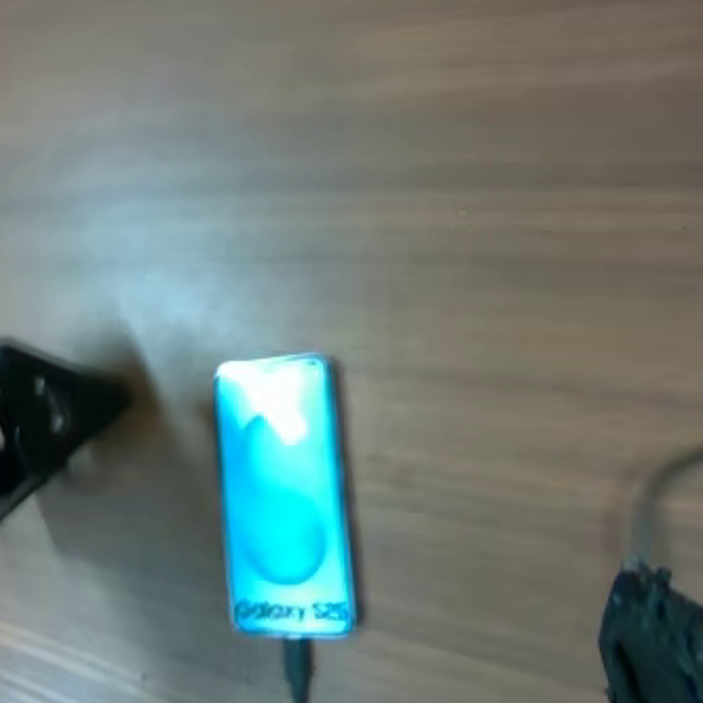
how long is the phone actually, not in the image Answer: 14.6 centimetres
